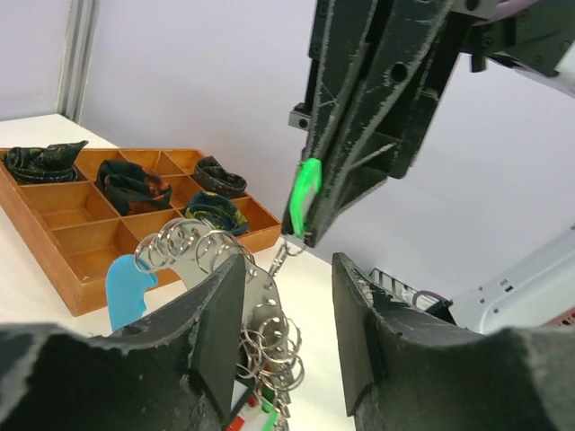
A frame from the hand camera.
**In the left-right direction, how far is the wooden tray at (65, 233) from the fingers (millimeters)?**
Left 255 millimeters

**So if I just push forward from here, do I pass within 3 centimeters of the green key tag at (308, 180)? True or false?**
False

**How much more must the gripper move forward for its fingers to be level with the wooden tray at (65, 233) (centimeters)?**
15.6 centimeters

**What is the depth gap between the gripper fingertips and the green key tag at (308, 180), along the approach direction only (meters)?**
0.006 meters

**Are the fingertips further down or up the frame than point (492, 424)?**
Up

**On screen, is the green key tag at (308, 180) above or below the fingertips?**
Above

